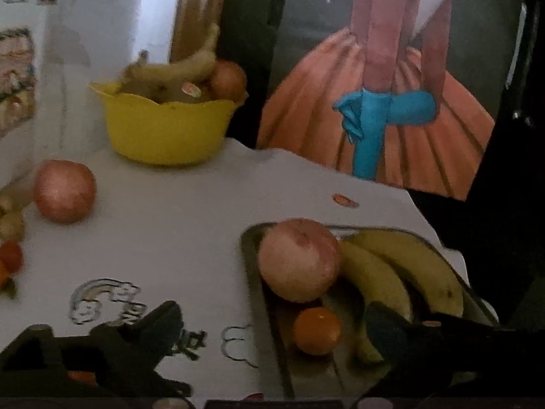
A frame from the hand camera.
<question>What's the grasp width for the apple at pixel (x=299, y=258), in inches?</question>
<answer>About 2.4 in across.</answer>
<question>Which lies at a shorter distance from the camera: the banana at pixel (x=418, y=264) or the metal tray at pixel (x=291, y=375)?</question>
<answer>The closer one is the metal tray.</answer>
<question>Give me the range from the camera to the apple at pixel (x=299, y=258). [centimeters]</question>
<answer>24.0 cm.</answer>
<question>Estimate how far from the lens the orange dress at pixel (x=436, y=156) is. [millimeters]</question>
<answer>The depth is 819 mm.</answer>
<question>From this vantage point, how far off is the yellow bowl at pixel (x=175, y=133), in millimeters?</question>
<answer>The depth is 400 mm.</answer>
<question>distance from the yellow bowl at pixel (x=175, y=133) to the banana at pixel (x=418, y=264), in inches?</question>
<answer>Roughly 12.0 in in a straight line.</answer>
